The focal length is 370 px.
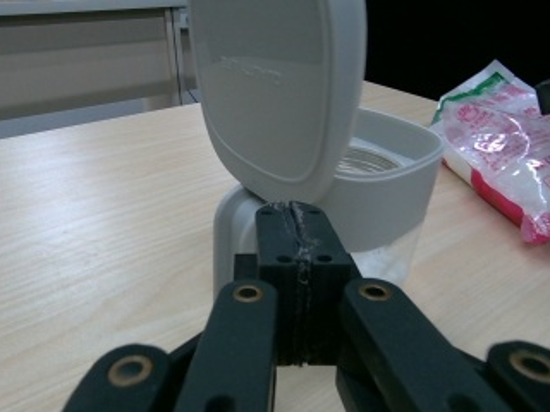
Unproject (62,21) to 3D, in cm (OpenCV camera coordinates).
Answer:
(-80.5, -70.1, 136.7)

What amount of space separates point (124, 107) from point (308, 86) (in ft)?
5.796

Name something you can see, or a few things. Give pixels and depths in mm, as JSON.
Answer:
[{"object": "container", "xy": [384, 184], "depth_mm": 145}]

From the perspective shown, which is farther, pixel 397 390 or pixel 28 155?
pixel 28 155

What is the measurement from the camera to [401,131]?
0.627 feet

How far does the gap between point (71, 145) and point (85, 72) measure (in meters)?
1.293

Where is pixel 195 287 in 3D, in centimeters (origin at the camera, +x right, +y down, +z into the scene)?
(-5.1, 5.1, 23.3)

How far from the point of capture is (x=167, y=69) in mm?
1625

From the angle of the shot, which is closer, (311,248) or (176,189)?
(311,248)

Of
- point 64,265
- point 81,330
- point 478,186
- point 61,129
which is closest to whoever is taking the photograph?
point 81,330

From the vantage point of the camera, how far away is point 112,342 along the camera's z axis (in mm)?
198

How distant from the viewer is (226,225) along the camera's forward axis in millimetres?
157

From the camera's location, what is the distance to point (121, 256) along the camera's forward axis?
0.837 ft

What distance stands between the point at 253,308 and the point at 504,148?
0.318 metres

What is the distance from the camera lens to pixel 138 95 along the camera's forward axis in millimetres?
1624

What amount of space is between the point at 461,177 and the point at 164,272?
0.938 ft

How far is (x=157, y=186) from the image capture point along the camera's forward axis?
0.339m

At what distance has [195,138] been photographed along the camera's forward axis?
437mm
